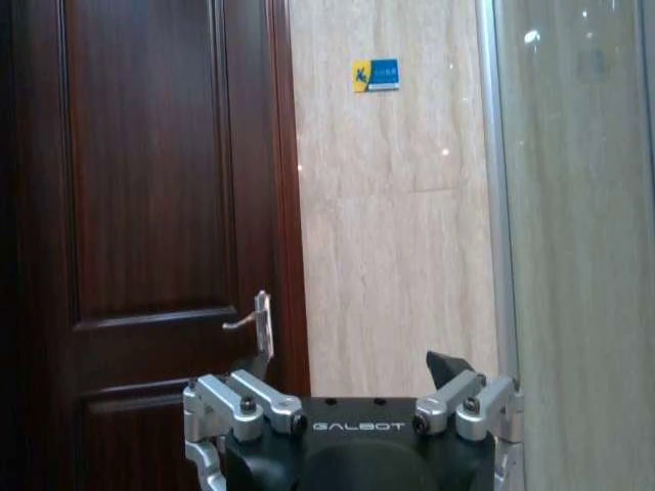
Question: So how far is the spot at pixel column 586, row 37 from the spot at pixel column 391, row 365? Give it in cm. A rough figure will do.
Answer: 62 centimeters or so.

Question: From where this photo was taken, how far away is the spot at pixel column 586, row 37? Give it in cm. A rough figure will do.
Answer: Depth: 62 centimeters.

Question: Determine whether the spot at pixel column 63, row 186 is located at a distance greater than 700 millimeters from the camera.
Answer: Yes.

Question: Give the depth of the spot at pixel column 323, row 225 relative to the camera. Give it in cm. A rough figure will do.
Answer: Depth: 79 centimeters.

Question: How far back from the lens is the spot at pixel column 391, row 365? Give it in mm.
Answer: 783 millimeters or so.

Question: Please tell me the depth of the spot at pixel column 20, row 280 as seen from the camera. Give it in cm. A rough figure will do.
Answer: Roughly 80 centimeters.

